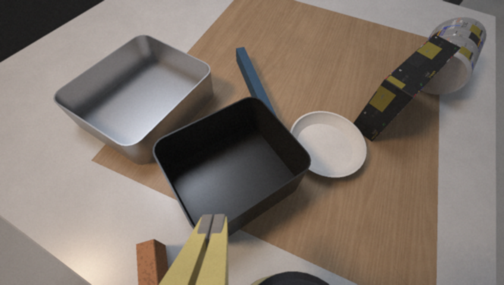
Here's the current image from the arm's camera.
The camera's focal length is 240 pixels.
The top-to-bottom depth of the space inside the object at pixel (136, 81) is 45 millimetres.
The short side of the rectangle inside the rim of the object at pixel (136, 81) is 129 millimetres.
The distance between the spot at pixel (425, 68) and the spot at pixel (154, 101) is 345 millimetres.
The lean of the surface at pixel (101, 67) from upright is 0°.
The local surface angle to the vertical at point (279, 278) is 46°.
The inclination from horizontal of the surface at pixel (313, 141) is 0°.
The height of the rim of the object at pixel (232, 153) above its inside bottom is 61 millimetres.
